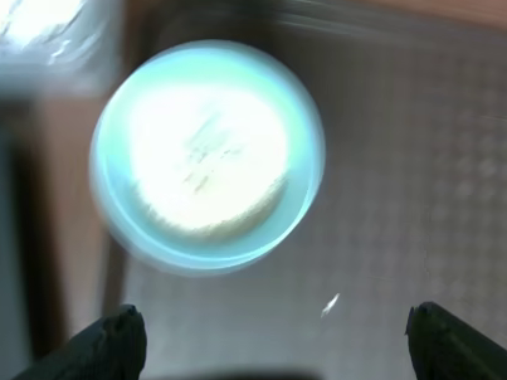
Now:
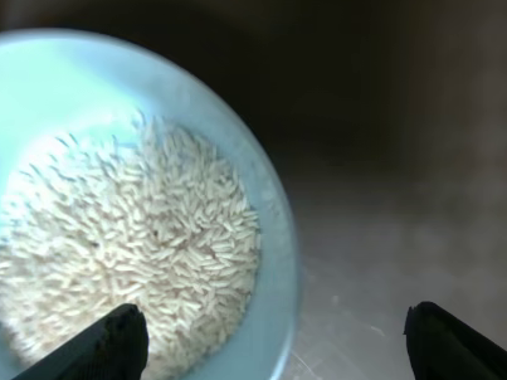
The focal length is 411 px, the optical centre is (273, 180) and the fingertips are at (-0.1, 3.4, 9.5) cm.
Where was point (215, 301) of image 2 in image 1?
[262, 200]
